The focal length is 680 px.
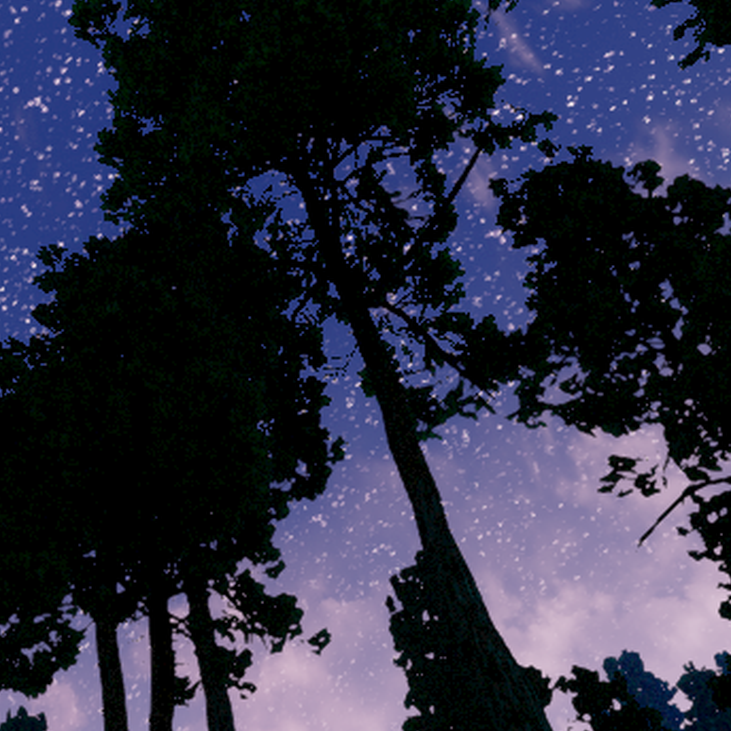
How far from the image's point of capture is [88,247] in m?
23.9

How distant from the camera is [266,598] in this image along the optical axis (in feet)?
59.3

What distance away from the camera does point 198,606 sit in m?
25.0

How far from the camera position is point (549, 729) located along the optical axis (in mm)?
13160

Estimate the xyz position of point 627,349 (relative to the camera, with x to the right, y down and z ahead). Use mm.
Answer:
(10563, -457, 29907)

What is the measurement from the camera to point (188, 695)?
2965 centimetres

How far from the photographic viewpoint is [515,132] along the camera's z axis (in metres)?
25.9

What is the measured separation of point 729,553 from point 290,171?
29700mm

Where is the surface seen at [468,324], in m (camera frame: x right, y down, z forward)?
(3.18, -1.22, 22.91)

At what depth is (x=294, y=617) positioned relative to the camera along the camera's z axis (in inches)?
688

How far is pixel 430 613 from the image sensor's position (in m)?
67.3

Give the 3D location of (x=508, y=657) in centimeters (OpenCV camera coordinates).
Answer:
(299, 621, 1423)
